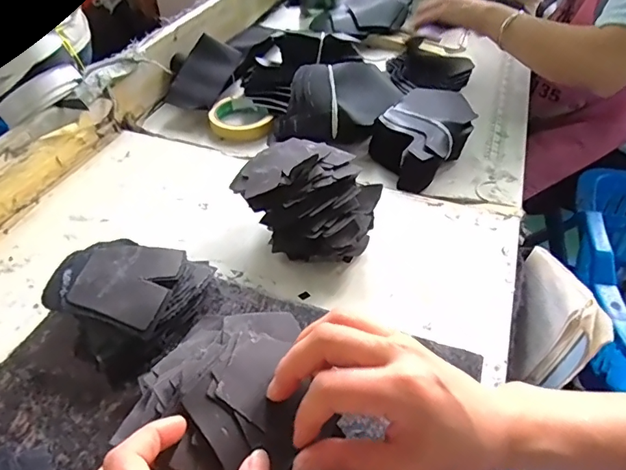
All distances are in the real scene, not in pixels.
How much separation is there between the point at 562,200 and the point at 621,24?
20.20 inches

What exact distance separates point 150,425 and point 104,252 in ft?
0.626

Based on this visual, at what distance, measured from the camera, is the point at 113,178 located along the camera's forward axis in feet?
1.928

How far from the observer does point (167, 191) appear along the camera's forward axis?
0.579m

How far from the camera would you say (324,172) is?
46.0cm

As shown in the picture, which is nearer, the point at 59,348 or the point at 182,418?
the point at 182,418

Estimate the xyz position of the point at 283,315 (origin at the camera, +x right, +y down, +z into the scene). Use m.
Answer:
(-0.022, 0.059, 0.353)

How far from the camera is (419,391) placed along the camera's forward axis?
0.820ft

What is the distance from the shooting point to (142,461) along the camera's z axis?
23.7cm

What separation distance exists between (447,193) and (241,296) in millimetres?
298

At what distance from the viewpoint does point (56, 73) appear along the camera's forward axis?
57.5 cm

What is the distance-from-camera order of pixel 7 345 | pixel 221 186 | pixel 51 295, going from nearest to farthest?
1. pixel 51 295
2. pixel 7 345
3. pixel 221 186

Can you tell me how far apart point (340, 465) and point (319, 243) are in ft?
0.729

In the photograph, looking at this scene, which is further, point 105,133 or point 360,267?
point 105,133

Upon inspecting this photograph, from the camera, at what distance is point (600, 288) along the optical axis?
2.057ft

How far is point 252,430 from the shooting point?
0.922ft

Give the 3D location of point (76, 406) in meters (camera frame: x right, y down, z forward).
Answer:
(-0.176, 0.127, 0.356)

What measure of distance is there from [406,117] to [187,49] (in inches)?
15.09

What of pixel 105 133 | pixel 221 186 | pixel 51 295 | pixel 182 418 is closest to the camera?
pixel 182 418

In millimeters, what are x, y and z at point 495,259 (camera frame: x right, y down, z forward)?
(189, 25, 495)

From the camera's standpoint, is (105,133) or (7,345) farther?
(105,133)

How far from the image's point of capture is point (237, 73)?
79.9 centimetres

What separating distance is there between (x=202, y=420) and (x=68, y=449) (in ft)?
0.422
